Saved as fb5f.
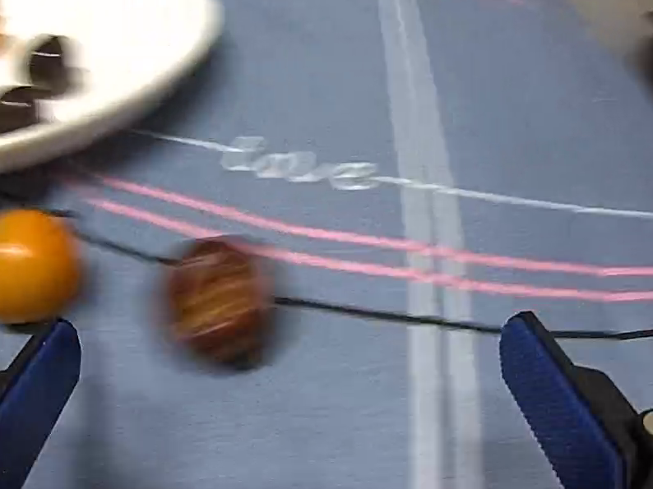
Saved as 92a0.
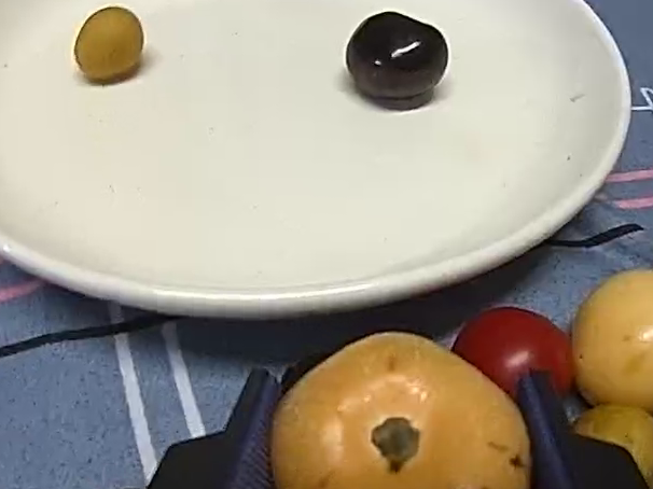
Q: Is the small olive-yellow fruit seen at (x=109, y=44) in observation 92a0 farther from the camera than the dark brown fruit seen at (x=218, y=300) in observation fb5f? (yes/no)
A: yes
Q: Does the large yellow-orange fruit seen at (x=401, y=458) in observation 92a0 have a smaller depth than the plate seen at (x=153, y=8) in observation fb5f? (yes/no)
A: yes
